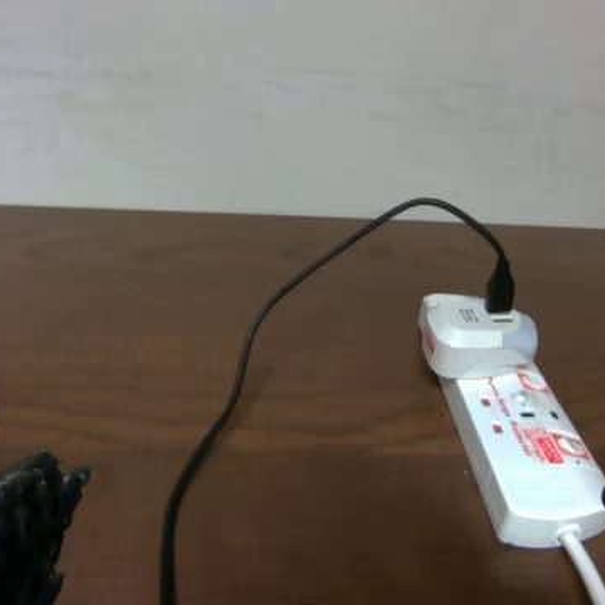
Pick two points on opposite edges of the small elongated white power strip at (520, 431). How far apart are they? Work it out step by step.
Actual size ≈ 16.4 cm
Endpoints: (467, 298), (576, 568)
Size in pixels = √((576 - 467)² + (568 - 298)²) = 291 px
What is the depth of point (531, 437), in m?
0.306
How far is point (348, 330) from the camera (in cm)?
43.2
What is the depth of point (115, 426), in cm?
33.0
